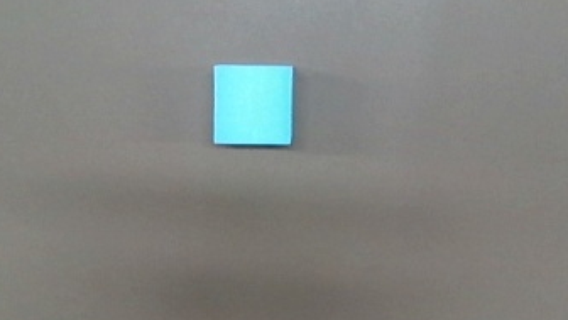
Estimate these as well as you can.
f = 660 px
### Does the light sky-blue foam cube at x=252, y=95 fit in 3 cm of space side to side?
no

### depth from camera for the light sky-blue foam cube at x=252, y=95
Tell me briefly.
The camera is separated from the light sky-blue foam cube at x=252, y=95 by 50.5 cm.

